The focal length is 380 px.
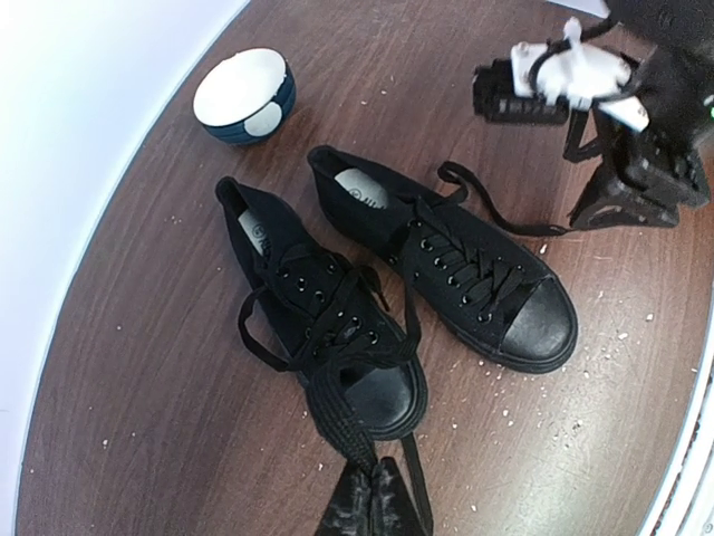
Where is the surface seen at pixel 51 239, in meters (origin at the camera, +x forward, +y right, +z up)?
(0.384, -0.427, 0.054)

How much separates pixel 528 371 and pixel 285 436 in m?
0.208

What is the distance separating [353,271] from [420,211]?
0.233ft

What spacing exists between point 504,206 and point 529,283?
9.1 cm

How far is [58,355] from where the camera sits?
15.17 inches

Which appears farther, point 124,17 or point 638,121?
point 124,17

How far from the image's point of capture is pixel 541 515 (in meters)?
0.242

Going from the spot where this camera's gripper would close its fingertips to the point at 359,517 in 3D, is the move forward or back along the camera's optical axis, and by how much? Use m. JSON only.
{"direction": "back", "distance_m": 0.025}

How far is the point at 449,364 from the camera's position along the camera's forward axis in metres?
0.291

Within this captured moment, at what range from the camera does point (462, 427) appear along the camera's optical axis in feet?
0.907

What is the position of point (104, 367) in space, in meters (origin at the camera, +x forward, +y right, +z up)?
(0.362, -0.311, -0.105)

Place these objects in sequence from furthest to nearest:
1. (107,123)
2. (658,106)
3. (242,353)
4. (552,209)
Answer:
(107,123)
(242,353)
(552,209)
(658,106)

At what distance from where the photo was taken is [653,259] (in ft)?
0.897

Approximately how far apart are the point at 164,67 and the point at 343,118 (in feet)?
1.055

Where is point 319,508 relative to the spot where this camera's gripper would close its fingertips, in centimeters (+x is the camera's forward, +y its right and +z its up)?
(18.7, -4.2, -14.3)

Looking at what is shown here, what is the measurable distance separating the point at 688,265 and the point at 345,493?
1.200ft

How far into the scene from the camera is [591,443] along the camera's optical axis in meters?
0.249

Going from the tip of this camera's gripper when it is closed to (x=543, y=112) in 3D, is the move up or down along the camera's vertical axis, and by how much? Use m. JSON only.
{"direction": "up", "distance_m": 0.141}

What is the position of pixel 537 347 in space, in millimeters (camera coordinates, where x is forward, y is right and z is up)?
(244, 120, -48)

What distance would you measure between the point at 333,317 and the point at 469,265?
103 millimetres

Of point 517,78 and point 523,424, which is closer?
point 517,78

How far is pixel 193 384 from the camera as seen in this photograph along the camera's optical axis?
0.333 m

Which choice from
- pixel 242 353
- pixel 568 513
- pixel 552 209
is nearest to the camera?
pixel 568 513

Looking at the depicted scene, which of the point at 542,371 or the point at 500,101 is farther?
the point at 542,371

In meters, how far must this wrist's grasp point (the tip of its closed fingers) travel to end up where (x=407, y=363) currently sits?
0.169

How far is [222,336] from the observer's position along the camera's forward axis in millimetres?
339

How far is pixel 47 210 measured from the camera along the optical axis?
1.202 ft
